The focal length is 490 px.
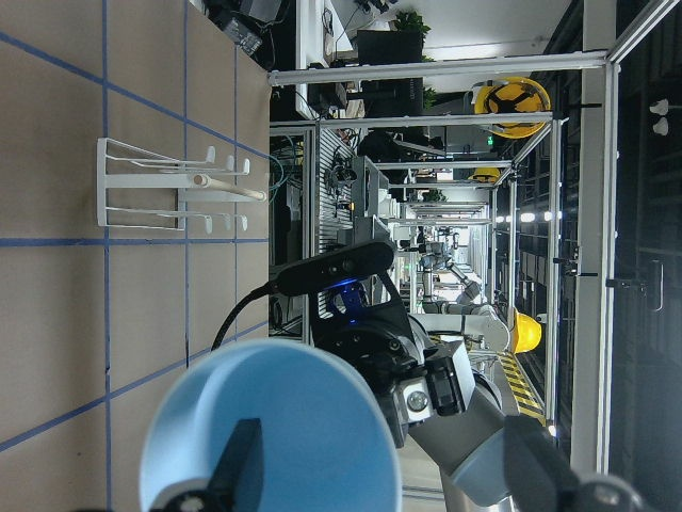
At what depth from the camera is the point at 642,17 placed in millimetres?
1085

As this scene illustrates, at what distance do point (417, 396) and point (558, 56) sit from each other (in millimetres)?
1282

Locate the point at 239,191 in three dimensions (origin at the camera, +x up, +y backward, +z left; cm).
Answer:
(11.2, -82.8, 17.5)

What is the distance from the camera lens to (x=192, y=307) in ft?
3.34

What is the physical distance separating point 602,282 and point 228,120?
1.08m

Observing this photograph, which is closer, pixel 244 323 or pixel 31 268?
pixel 31 268

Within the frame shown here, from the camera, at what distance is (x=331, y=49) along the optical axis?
2455 mm

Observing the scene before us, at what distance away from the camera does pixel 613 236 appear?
1.33 m

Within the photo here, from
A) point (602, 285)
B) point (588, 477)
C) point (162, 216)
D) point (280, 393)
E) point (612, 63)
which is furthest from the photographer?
point (602, 285)

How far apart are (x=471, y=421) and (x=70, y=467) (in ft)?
1.93

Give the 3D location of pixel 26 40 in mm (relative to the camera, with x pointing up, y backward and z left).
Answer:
(269, -606, 392)

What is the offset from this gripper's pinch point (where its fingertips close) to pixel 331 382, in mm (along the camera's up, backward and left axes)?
(3, -56, 18)

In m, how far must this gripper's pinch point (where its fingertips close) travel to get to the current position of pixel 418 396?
0.10

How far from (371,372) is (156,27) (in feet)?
2.74

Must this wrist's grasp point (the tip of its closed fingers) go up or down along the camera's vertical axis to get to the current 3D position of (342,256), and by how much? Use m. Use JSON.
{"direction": "up", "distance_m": 0.059}

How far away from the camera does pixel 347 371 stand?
219 mm

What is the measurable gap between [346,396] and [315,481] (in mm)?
36

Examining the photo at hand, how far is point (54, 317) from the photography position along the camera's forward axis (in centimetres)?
66.1

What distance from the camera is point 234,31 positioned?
47.98 inches

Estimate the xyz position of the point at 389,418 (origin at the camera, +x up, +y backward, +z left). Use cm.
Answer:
(-8.0, -24.8, -2.3)

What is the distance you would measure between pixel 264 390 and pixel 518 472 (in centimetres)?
11.0

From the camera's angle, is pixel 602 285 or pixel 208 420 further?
pixel 602 285

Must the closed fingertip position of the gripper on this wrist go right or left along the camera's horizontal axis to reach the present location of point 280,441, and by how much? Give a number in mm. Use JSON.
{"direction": "left", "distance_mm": 39}

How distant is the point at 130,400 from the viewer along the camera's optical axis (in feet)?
2.70

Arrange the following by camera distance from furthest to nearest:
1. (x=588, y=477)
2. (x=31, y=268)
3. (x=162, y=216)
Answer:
1. (x=162, y=216)
2. (x=31, y=268)
3. (x=588, y=477)

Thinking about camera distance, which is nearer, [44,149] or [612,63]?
[44,149]

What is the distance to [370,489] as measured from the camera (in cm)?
19.1
